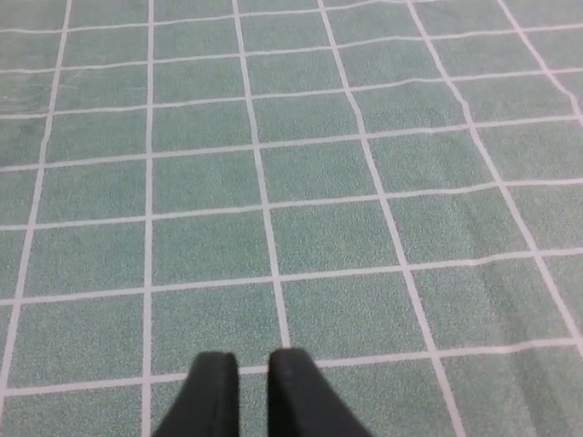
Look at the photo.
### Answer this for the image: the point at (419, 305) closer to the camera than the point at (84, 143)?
yep

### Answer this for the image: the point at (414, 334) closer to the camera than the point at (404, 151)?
yep

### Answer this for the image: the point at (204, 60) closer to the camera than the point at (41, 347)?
nope

